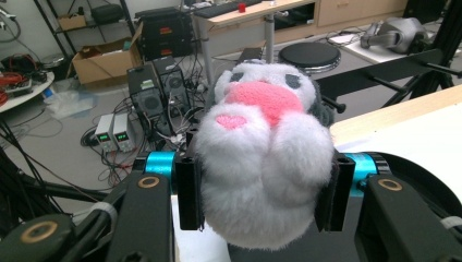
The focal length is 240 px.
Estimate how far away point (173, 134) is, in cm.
152.4
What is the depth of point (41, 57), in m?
2.469
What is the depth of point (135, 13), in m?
2.350
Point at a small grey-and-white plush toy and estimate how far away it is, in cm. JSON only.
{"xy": [264, 164], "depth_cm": 7.2}
